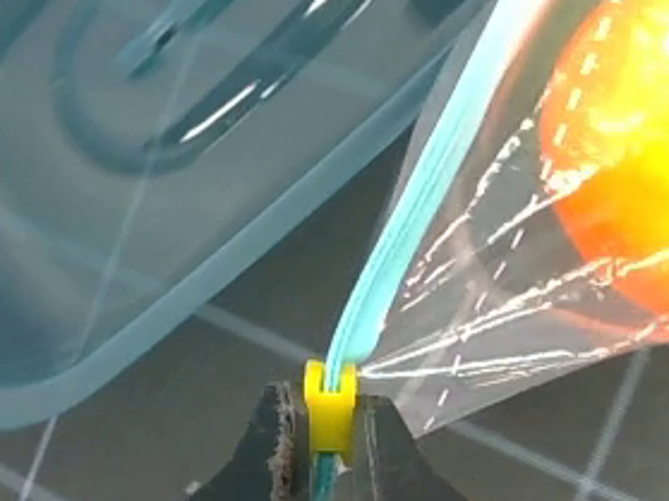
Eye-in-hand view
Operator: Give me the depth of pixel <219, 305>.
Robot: 0.391 metres
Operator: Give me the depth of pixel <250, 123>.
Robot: 0.395 metres
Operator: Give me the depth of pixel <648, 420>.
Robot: 0.331 metres
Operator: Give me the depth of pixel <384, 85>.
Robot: 0.378 metres
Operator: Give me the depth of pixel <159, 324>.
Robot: 0.399 metres
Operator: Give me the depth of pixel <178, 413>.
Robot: 0.392 metres
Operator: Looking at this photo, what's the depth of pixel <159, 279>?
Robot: 0.401 metres
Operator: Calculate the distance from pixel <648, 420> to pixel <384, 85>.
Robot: 0.163 metres
